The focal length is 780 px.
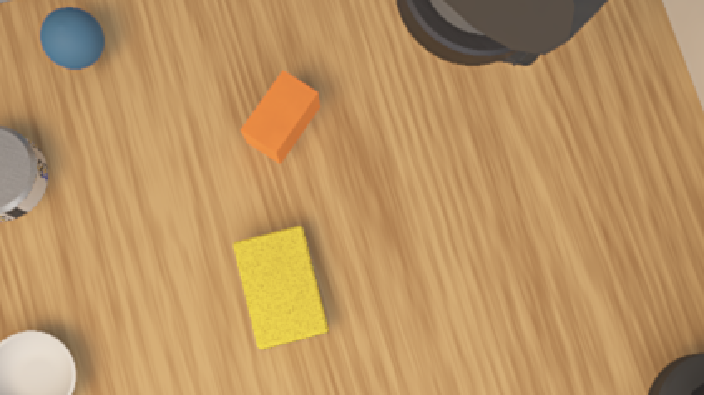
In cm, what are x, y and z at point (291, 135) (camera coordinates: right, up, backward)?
(-5.6, 5.6, -72.6)

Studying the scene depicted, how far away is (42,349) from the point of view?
71.0 cm

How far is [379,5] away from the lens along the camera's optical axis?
30.95 inches

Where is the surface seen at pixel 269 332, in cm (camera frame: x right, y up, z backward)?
(-7.3, -12.1, -69.1)

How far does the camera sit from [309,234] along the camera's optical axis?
737 millimetres

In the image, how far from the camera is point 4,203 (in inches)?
27.97

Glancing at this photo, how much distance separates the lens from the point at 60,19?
0.72 metres

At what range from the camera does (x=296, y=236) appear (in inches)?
27.94

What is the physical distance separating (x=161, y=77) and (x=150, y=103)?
2.9cm

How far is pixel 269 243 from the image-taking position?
709 mm

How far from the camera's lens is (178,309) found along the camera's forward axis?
722 millimetres

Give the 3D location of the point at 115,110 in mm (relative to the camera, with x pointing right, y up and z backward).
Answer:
(-227, 82, -765)

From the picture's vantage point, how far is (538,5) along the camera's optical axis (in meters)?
0.26
